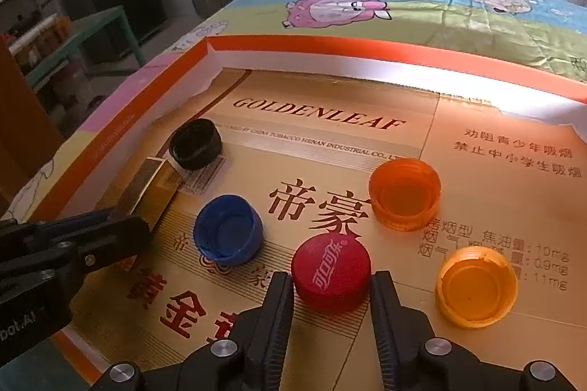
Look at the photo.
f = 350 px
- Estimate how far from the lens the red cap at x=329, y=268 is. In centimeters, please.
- Roughly 12 cm from the viewpoint.
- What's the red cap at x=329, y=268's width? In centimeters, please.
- Around 3 cm, I'd say.
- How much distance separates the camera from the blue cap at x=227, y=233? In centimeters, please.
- 15 cm or so.
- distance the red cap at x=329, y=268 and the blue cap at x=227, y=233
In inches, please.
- Just about 2 in.
